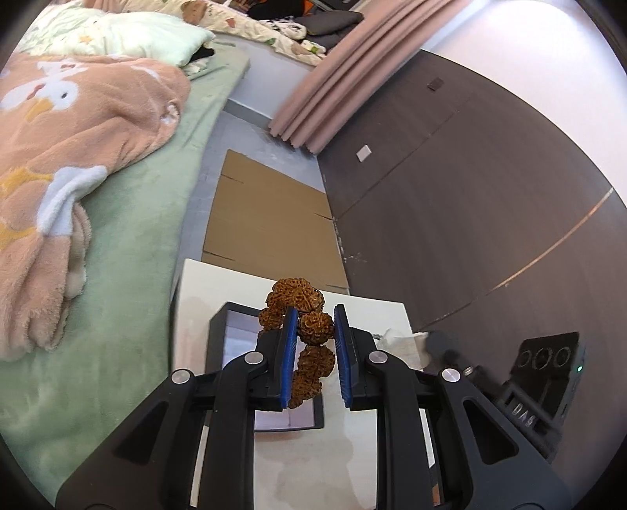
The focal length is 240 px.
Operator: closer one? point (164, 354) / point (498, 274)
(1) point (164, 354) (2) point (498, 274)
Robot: (1) point (164, 354)
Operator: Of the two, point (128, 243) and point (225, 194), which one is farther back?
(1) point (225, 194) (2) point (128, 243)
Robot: (1) point (225, 194)
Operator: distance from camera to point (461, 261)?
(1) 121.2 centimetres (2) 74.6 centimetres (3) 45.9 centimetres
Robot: (2) 74.6 centimetres
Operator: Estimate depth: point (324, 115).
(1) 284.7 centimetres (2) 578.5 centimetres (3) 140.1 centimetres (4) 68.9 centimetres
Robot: (3) 140.1 centimetres
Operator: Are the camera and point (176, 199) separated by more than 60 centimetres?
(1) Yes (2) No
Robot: (2) No
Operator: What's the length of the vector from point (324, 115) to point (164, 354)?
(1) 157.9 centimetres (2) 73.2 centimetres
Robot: (1) 157.9 centimetres
